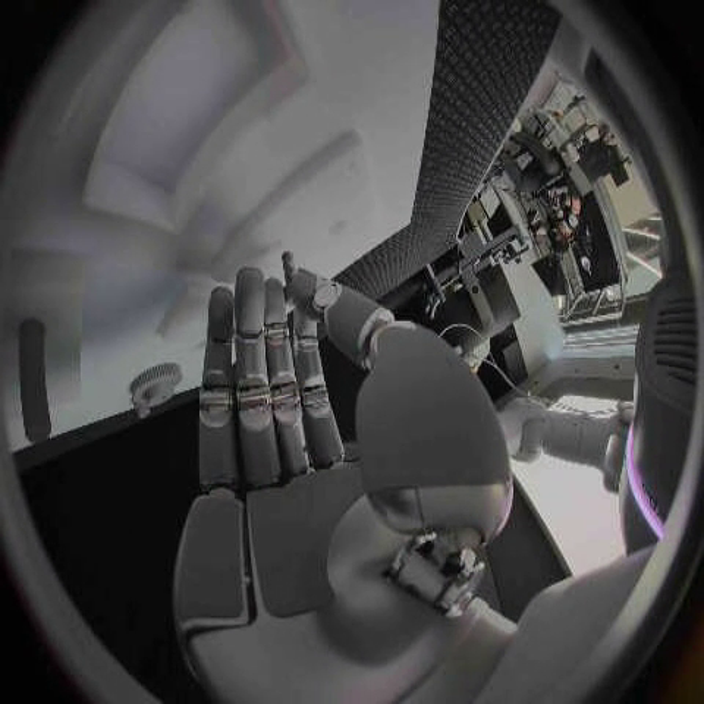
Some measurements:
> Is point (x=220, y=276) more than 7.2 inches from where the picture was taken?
Nope.
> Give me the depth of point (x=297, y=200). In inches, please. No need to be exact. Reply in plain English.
Roughly 4 inches.
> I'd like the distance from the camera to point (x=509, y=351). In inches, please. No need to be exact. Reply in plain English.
Approximately 107 inches.
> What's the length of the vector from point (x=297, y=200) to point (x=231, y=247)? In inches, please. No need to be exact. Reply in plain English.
Approximately 2 inches.
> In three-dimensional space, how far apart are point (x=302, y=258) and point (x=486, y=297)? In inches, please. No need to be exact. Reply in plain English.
Looks like 50 inches.
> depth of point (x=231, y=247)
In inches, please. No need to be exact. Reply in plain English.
About 4 inches from the camera.
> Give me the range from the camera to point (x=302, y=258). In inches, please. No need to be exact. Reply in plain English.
Looks like 7 inches.
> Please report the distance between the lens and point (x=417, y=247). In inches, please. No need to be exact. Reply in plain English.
About 13 inches from the camera.
